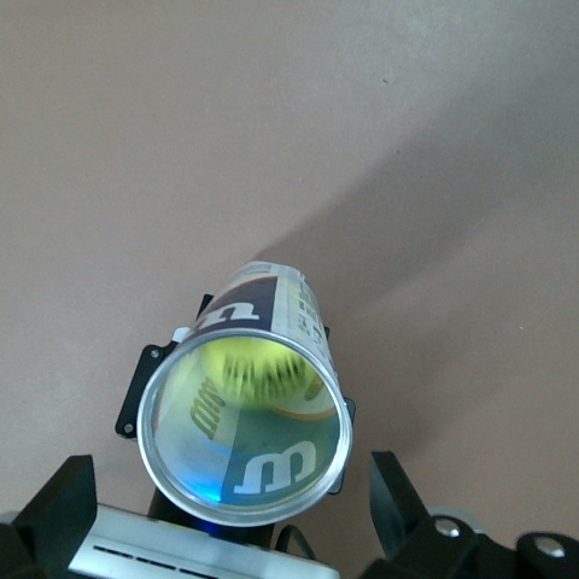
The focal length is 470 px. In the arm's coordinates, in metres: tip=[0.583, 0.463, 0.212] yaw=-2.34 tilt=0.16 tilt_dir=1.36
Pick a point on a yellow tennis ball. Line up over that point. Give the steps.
Yellow tennis ball: at (249, 374)
Spot straight below the gripper: (254, 398)
Error right in the picture ≈ -0.003 m
Error up in the picture ≈ 0.008 m
Picture right, in the arm's axes = (cos(yaw), sin(yaw)) = (cos(-2.34), sin(-2.34)) = (-0.696, -0.718)
Picture up, in the arm's axes = (-sin(yaw), cos(yaw)) = (0.718, -0.696)
Move = error right × picture right + error up × picture up = -0.003 × (-0.696, -0.718) + 0.008 × (0.718, -0.696) = (0.008, -0.003) m
Target = tip + move = (0.583, 0.463) + (0.008, -0.003) = (0.591, 0.460) m
Distance to move = √(0.008² + (-0.003)²) = 0.009 m
Lined up before the move (within 0.02 m)? 0.009 < 0.02, so yes
